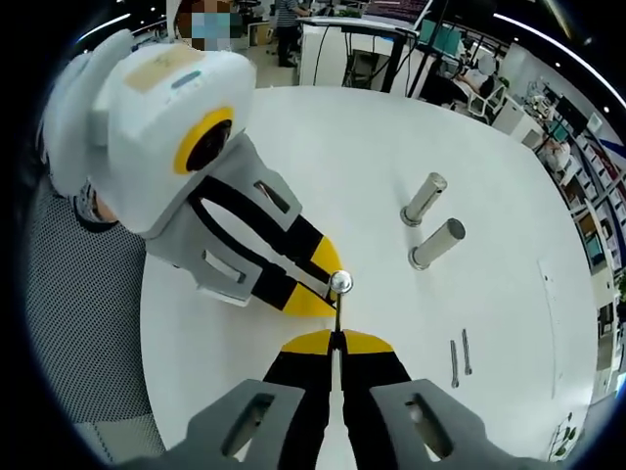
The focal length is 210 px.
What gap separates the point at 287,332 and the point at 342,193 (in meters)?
0.150

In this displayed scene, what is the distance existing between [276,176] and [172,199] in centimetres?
6.8

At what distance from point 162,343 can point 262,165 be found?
0.588 feet

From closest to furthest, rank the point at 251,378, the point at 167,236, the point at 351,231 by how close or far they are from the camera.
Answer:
the point at 167,236 < the point at 251,378 < the point at 351,231

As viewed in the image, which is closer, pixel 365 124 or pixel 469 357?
pixel 469 357

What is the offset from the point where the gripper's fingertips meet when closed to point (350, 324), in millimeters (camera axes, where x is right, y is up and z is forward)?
(17, -8, 35)

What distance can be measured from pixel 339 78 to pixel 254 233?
196.3 cm

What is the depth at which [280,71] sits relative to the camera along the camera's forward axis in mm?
2136

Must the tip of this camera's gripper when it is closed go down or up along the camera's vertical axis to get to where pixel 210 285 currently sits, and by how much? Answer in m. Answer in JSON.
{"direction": "up", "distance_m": 0.039}

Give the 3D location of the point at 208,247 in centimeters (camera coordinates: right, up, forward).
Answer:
(-5.9, -0.4, 9.3)

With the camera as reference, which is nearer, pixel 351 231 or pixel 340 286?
pixel 340 286

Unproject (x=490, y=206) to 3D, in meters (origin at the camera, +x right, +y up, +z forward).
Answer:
(0.263, 0.054, 0.250)

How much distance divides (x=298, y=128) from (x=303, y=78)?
6.235ft

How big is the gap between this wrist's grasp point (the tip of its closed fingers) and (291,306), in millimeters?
33

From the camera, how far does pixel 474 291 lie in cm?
18.3

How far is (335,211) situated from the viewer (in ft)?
0.683

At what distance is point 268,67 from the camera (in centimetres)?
224.4

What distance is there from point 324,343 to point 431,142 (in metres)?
0.355

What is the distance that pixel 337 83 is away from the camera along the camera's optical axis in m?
1.525

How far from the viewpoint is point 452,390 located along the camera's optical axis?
0.438 ft

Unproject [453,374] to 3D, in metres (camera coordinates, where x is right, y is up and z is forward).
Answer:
(0.125, -0.131, 0.141)

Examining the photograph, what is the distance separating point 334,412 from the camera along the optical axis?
0.124 metres

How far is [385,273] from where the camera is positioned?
0.603 ft

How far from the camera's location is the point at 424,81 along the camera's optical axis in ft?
4.754

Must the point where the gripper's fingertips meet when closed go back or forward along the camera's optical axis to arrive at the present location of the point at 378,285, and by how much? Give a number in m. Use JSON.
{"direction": "forward", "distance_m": 0.052}

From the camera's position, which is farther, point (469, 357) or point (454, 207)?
point (454, 207)

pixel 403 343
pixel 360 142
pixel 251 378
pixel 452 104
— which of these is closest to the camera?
pixel 251 378
